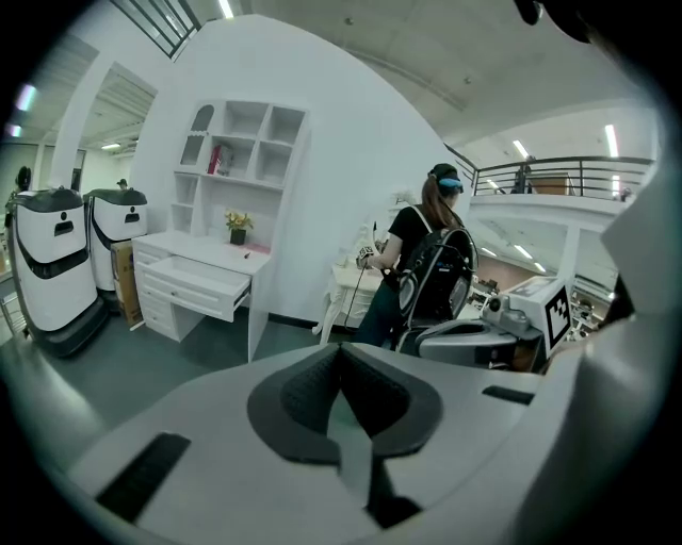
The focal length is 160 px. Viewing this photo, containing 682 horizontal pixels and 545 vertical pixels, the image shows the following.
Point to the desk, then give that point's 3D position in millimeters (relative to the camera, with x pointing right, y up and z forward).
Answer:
(198, 257), at (-846, 76, 784)

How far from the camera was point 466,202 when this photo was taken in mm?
1619

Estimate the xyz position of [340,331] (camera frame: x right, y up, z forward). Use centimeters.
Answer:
(1.1, -72.4, 179.9)

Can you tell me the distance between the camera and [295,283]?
1.552 meters

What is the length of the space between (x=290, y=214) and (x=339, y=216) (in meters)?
0.441

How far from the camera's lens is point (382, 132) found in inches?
48.30

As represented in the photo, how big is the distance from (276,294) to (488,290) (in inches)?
294.90

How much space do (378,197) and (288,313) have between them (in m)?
1.492

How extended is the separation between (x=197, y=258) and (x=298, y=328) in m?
1.215

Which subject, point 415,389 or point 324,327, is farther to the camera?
point 324,327

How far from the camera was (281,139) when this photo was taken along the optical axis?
1.129 m

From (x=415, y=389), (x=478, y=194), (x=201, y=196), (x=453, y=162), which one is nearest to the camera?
(x=415, y=389)

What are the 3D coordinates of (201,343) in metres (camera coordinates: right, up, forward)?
(-1.149, -0.618, 1.029)

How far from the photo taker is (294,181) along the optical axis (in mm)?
1265

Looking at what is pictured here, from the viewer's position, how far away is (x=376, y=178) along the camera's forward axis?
4.478ft

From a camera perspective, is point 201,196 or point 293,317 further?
point 293,317

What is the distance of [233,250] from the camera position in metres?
1.082

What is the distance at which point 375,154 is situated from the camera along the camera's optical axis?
129.2 centimetres
